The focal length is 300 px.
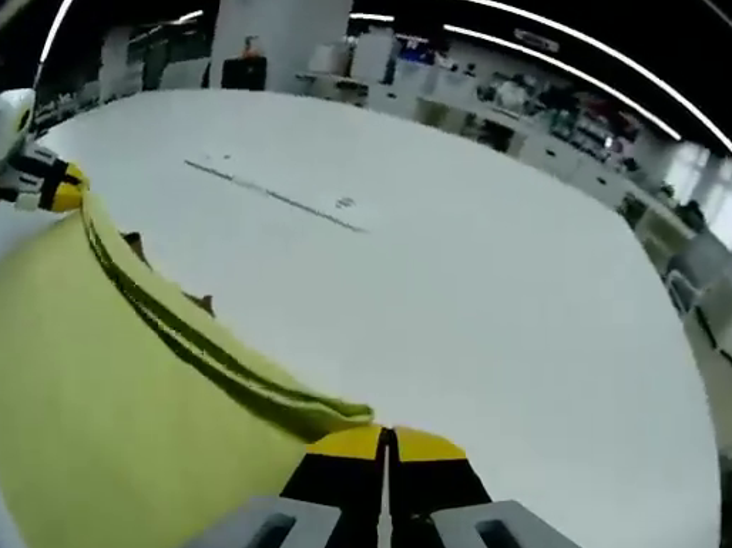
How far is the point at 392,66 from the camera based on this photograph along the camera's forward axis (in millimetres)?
1907

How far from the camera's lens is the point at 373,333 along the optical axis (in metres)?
0.175

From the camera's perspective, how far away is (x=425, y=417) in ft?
0.450

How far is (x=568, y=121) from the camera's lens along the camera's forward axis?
375.9 cm

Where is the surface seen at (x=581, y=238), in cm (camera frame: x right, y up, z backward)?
(32.0, 5.7, -36.7)

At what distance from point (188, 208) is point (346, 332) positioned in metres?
0.204

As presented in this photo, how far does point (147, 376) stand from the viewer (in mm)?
118

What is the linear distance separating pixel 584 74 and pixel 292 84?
5.044 metres

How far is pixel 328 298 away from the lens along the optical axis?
0.192m

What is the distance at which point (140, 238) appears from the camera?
20.3 cm

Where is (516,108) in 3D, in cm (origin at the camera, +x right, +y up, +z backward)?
(268.4, 305.5, -442.3)

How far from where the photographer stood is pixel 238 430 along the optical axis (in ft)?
0.360

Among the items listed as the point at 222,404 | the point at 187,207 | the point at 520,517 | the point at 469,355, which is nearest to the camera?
the point at 520,517

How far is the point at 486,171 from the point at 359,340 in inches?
18.20

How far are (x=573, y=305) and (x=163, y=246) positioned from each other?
360mm

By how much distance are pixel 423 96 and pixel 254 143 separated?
1.868 m

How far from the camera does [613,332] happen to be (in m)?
0.212

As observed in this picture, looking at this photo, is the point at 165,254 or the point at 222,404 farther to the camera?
the point at 165,254

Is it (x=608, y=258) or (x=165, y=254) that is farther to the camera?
(x=608, y=258)

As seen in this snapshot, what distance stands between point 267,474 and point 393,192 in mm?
306

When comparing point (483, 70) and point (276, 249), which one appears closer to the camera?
point (276, 249)

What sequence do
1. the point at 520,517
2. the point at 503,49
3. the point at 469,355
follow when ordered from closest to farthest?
the point at 520,517
the point at 469,355
the point at 503,49

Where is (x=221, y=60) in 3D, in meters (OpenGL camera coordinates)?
(-1.423, 2.083, -2.144)
